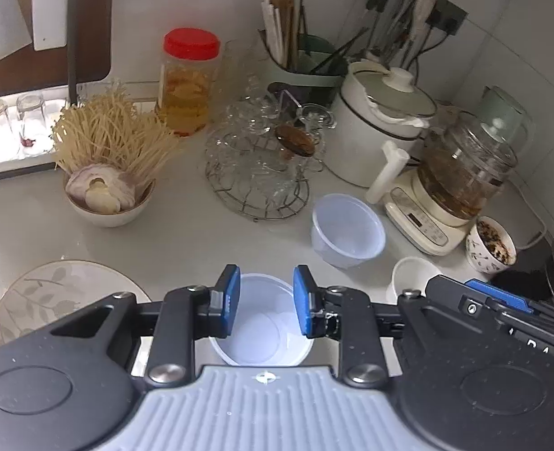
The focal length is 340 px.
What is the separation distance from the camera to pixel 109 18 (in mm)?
384

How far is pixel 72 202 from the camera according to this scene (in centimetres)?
34.2

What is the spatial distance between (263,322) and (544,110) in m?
1.05

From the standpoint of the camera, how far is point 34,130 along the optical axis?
0.41 meters

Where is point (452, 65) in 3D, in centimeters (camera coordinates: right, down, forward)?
(57.0, -49.9, 90.2)

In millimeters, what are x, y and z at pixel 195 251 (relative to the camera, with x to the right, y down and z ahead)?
(-105, 34, 434)

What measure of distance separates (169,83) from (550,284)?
896 millimetres

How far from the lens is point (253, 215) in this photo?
499mm

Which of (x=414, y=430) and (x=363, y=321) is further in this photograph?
(x=363, y=321)

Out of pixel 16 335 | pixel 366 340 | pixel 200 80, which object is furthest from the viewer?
pixel 200 80

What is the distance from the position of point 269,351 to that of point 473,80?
3.693 ft

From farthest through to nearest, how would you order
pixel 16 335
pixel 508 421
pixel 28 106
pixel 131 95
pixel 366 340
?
pixel 131 95
pixel 28 106
pixel 16 335
pixel 366 340
pixel 508 421

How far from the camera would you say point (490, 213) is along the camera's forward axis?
2.468 ft

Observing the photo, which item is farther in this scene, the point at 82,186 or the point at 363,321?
the point at 82,186

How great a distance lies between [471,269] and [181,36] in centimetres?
67.3

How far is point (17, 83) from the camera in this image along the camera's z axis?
33.8 cm

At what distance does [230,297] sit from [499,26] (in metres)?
1.25

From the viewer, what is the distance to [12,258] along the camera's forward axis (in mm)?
330

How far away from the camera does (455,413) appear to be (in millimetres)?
49

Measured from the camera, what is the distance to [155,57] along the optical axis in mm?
520

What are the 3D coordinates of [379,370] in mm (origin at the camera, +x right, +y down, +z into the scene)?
(21, 31, 65)

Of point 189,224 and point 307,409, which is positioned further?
point 189,224

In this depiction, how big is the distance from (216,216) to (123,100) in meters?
0.21
